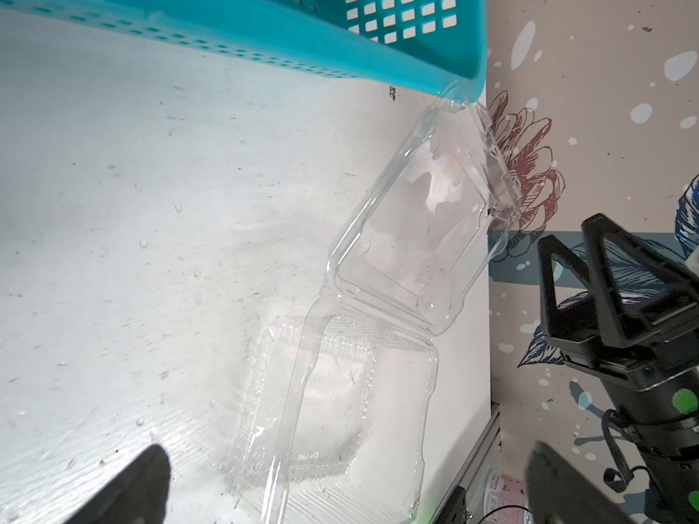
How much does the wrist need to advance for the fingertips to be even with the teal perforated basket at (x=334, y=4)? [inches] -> Around 10 in.
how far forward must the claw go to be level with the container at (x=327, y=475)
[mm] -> Around 123 mm.
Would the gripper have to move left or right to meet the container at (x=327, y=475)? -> Left.
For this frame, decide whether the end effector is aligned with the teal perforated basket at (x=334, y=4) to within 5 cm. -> No.
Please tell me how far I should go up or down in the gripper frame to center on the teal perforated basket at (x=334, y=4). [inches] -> Up: 5 in.
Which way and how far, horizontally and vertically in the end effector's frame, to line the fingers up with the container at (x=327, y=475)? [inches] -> Left: 1 in, down: 8 in.
